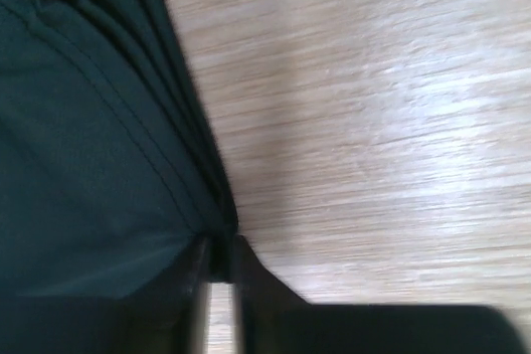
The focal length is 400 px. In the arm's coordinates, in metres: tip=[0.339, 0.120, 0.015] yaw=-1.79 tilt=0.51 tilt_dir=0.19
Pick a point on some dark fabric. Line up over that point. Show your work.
Dark fabric: at (64, 172)
Going straight down, the gripper lands at: (220, 241)
Gap right in the picture ~ -0.063 m
Gap up in the picture ~ 0.022 m
Picture right, in the arm's axes = (cos(yaw), sin(yaw)) = (cos(-1.79), sin(-1.79)) = (-0.217, -0.976)
Picture up, in the arm's axes = (-sin(yaw), cos(yaw)) = (0.976, -0.217)
Move = gap right * picture right + gap up * picture up = -0.063 * (-0.217, -0.976) + 0.022 * (0.976, -0.217) = (0.035, 0.057) m
Goal = tip + move = (0.339, 0.120) + (0.035, 0.057) = (0.374, 0.177) m
Distance to move = sqrt(0.035**2 + 0.057**2) = 0.067 m
Already lined up (within 0.02 m)? 0.067 >= 0.02, so no
